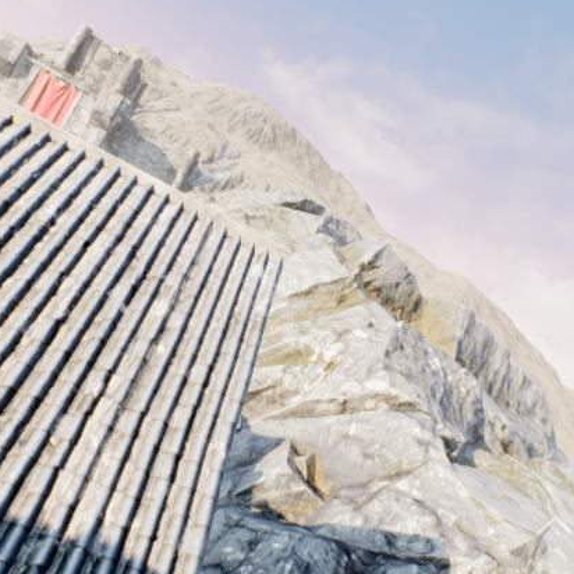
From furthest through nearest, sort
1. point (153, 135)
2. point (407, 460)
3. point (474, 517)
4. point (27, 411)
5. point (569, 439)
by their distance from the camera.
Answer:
point (569, 439)
point (153, 135)
point (407, 460)
point (474, 517)
point (27, 411)

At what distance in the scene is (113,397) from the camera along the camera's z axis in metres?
3.57

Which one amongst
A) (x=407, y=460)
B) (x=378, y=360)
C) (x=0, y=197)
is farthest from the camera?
(x=378, y=360)

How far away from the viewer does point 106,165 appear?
470 centimetres

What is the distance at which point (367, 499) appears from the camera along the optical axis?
37.9ft

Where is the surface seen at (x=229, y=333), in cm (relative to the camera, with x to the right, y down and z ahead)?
(-56, 44, 441)

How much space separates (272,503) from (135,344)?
9525 millimetres

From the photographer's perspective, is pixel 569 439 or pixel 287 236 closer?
pixel 287 236

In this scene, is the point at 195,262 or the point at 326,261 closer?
the point at 195,262

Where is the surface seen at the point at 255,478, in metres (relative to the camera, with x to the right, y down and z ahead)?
(-0.83, 5.09, 12.41)

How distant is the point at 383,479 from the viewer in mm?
12234

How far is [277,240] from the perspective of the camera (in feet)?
107

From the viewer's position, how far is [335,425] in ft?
47.4

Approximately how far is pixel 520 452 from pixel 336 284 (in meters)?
12.5

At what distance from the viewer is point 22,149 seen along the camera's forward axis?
4.28 m

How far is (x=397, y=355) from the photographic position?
1796 cm

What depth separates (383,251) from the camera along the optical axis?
90.5 ft

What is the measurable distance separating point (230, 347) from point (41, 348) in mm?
1586

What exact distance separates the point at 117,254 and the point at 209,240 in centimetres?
103

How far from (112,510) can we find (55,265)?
80.0 inches

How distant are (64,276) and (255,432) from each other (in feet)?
40.4

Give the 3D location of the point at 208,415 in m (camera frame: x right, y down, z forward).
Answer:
(-0.66, 1.07, 3.85)

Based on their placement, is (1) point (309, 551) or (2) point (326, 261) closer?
(1) point (309, 551)
